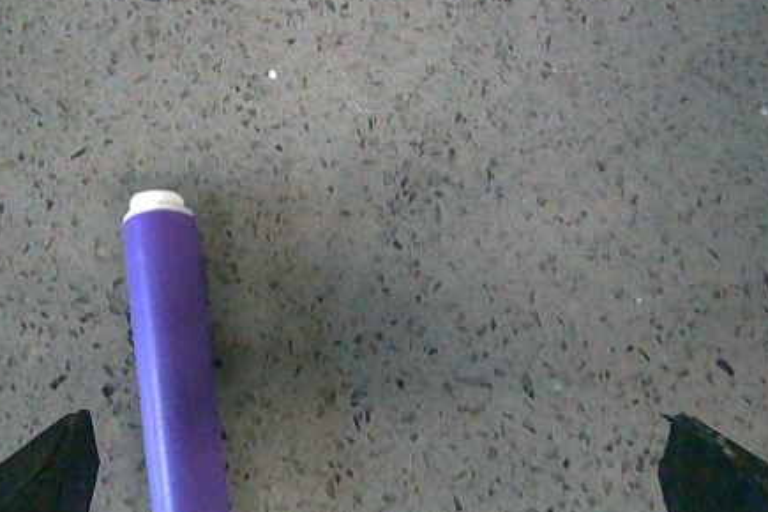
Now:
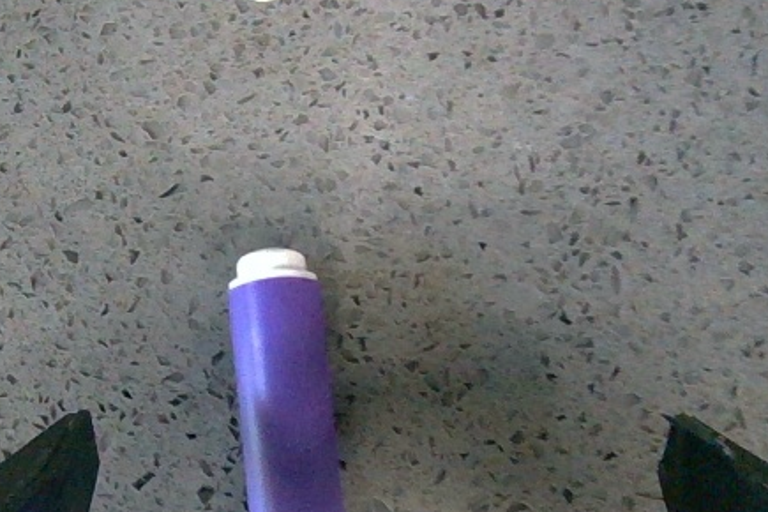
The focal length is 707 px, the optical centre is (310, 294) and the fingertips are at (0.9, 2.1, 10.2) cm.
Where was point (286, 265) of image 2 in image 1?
[167, 201]
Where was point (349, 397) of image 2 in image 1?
[224, 311]
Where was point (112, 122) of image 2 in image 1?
[31, 99]
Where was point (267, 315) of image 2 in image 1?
[151, 239]
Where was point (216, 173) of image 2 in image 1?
[116, 138]
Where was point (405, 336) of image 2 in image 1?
[268, 262]
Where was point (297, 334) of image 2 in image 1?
[177, 256]
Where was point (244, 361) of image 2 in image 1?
[134, 278]
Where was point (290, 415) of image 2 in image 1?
[172, 324]
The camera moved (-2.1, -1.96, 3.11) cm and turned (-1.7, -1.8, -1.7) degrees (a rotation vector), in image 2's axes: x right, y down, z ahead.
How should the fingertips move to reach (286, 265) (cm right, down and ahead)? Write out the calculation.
In image 1: (167, 201)
Lens distortion: small
Without the rotation = (167, 201) rotated by (1.7, 1.8, 1.7) degrees = (193, 176)
Disparity in x = 193 - 286 = -93 px
Pixels from centre = 193 - 310 = -117 px
Depth = (focal length * move right - pixels from centre * move ahead) / disparity = (707 * (-2.1) - (-117) * 3.11) / (-93) = (-1484.7 - (-363.87)) / (-93) = -1120.83 / (-93) = 12.1 cm
Right of the camera = (x - centre x) * depth / focal length = (286 - 310) * 12.1 / 707 = -0.4 cm
Down from the camera = (y - centre y) * depth / focal length = (265 - 294) * 12.1 / 707 = -0.5 cm
Offset = (right, down, depth) - fingertips = (-0.4, -0.5, 12.1) - (0.9, 2.1, 10.2) = (-1.3, -2.6, 1.9) cm
Between the fingers? no
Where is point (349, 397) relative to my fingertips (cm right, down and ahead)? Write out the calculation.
In image 1: (224, 311)
Lens distortion: small
Without the rotation = (224, 311) rotated by (1.7, 1.8, 1.7) degrees = (246, 288)
Disparity in y = 288 - 397 = -109 px
Pixels from centre = 288 - 294 = -6 px
Depth = (focal length * move down - pixels from centre * move ahead) / disparity = (707 * (-1.96) - (-6) * 3.11) / (-109) = (-1385.72 - (-18.66)) / (-109) = -1367.06 / (-109) = 12.5 cm
Right of the camera = (x - centre x) * depth / focal length = (349 - 310) * 12.5 / 707 = 0.7 cm
Down from the camera = (y - centre y) * depth / focal length = (397 - 294) * 12.5 / 707 = 1.8 cm
Offset = (right, down, depth) - fingertips = (0.7, 1.8, 12.5) - (0.9, 2.1, 10.2) = (-0.2, -0.3, 2.3) cm
Between the fingers? no
